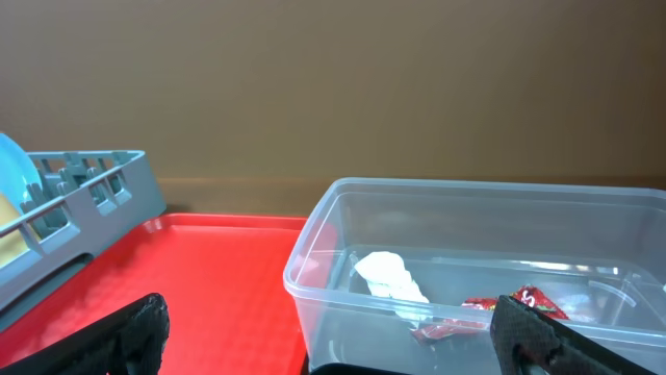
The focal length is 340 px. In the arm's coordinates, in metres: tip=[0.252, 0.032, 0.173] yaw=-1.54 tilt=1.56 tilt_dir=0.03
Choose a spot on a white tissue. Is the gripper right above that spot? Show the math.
White tissue: pixel (380, 267)
Going straight down, the gripper lands: below the picture
Gap right in the picture ≈ 0.039 m
Gap up in the picture ≈ 0.200 m
Picture right, in the arm's axes = (cos(yaw), sin(yaw)) = (cos(-1.54), sin(-1.54)) = (0.031, -1.000)
Picture up, in the arm's axes = (-sin(yaw), cos(yaw)) = (1.000, 0.031)
Move = gap right × picture right + gap up × picture up = 0.039 × (0.031, -1.000) + 0.200 × (1.000, 0.031) = (0.201, -0.033) m
New position = tip + move = (0.252, 0.032) + (0.201, -0.033) = (0.453, -0.001) m
Length of the move = √(0.201² + (-0.033)²) = 0.204 m
Lined up (within 0.02 m)? 0.204 ≥ 0.02, so no
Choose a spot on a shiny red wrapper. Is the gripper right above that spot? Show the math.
Shiny red wrapper: pixel (452, 327)
Going straight down, the gripper lands: below the picture
Gap right in the picture ≈ 0.069 m
Gap up in the picture ≈ 0.081 m
Picture right, in the arm's axes = (cos(yaw), sin(yaw)) = (cos(-1.54), sin(-1.54)) = (0.031, -1.000)
Picture up, in the arm's axes = (-sin(yaw), cos(yaw)) = (1.000, 0.031)
Move = gap right × picture right + gap up × picture up = 0.069 × (0.031, -1.000) + 0.081 × (1.000, 0.031) = (0.083, -0.066) m
New position = tip + move = (0.252, 0.032) + (0.083, -0.066) = (0.335, -0.034) m
Length of the move = √(0.083² + (-0.066)²) = 0.106 m
Lined up (within 0.02 m)? 0.106 ≥ 0.02, so no
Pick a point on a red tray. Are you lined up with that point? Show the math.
Red tray: pixel (206, 259)
Going straight down, the gripper lands: below the picture
Gap right in the picture ≈ -0.173 m
Gap up in the picture ≈ 0.274 m
Picture right, in the arm's axes = (cos(yaw), sin(yaw)) = (cos(-1.54), sin(-1.54)) = (0.031, -1.000)
Picture up, in the arm's axes = (-sin(yaw), cos(yaw)) = (1.000, 0.031)
Move = gap right × picture right + gap up × picture up = -0.173 × (0.031, -1.000) + 0.274 × (1.000, 0.031) = (0.269, 0.181) m
New position = tip + move = (0.252, 0.032) + (0.269, 0.181) = (0.521, 0.213) m
Length of the move = √(0.269² + 0.181²) = 0.324 m
Lined up (within 0.02 m)? 0.324 ≥ 0.02, so no
